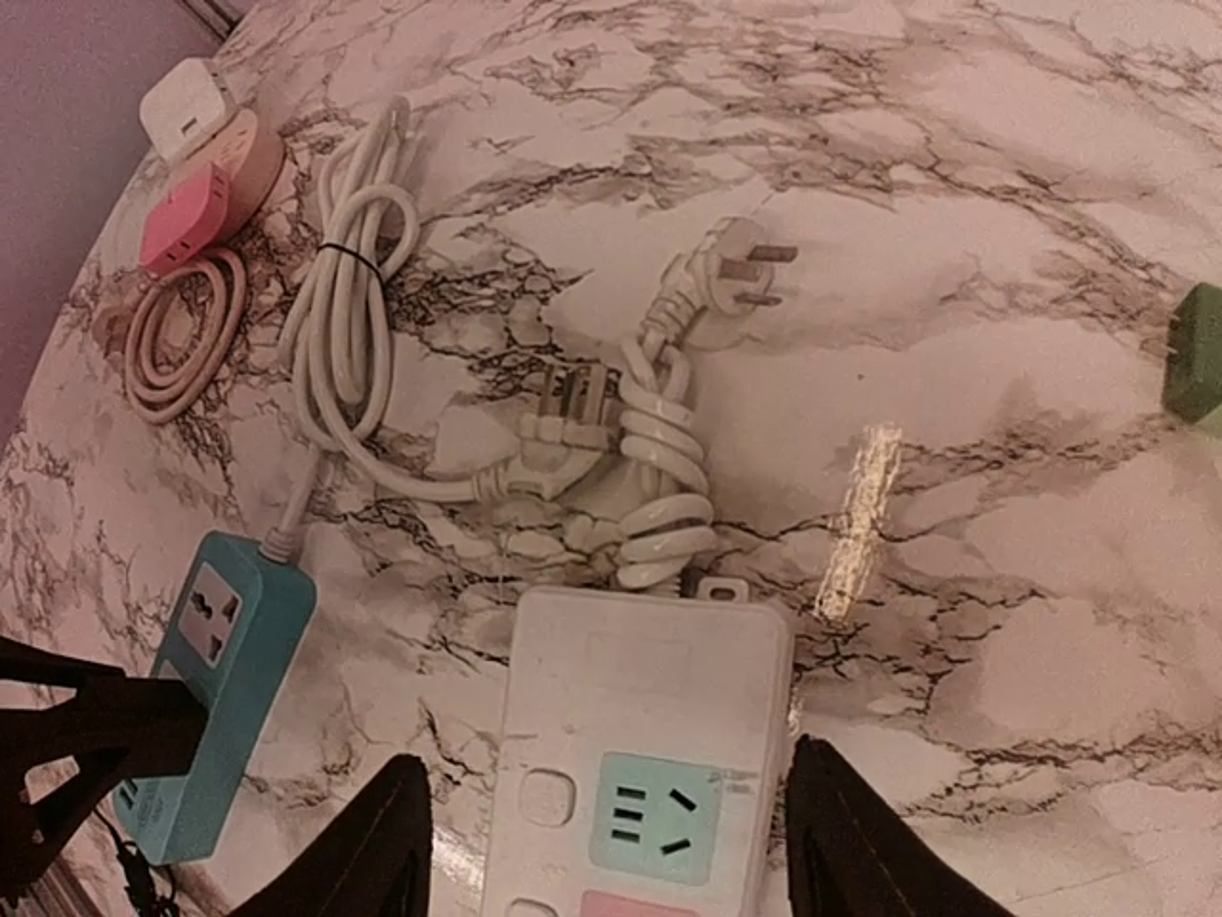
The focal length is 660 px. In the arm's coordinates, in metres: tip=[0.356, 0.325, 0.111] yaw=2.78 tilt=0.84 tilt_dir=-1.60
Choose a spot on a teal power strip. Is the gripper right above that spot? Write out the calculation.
Teal power strip: at (243, 606)
Where the gripper would land: (697, 738)
Error right in the image ~ -0.171 m
Error up in the image ~ 0.037 m
Image right, in the arm's axes = (cos(yaw), sin(yaw)) = (cos(2.78), sin(2.78)) = (-0.935, 0.354)
Image up, in the arm's axes = (-sin(yaw), cos(yaw)) = (-0.354, -0.935)
Move = error right * image right + error up * image up = -0.171 * (-0.935, 0.354) + 0.037 * (-0.354, -0.935) = (0.147, -0.095) m
New position = tip + move = (0.356, 0.325) + (0.147, -0.095) = (0.503, 0.230) m
Distance to move = sqrt(0.147**2 + (-0.095)**2) = 0.175 m
Lined up (within 0.02 m)? 0.175 >= 0.02, so no
